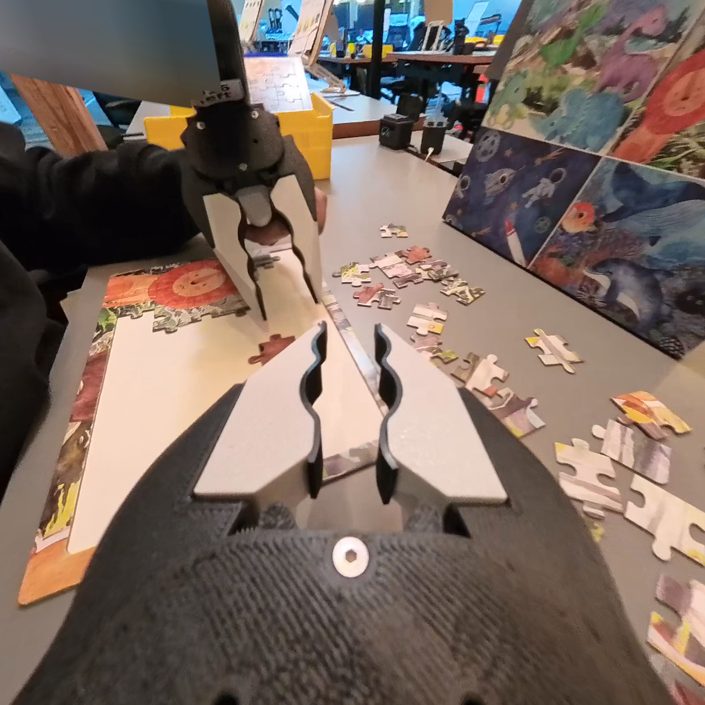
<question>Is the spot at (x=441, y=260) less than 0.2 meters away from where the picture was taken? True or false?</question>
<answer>False</answer>
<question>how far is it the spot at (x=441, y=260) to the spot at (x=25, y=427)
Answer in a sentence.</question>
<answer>The distance from the spot at (x=441, y=260) to the spot at (x=25, y=427) is 0.383 meters.</answer>
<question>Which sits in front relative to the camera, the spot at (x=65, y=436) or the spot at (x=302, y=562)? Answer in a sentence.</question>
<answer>In this photo, of the spot at (x=65, y=436) and the spot at (x=302, y=562), the one closer to the camera is the spot at (x=302, y=562).</answer>
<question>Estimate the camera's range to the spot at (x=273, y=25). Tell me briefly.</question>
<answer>The spot at (x=273, y=25) sits 4.941 meters from the camera.</answer>
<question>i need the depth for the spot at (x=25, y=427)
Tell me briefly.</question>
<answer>The camera depth at the spot at (x=25, y=427) is 0.194 meters.</answer>
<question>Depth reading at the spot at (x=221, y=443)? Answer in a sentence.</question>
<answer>The z-distance from the camera to the spot at (x=221, y=443) is 0.075 meters.</answer>
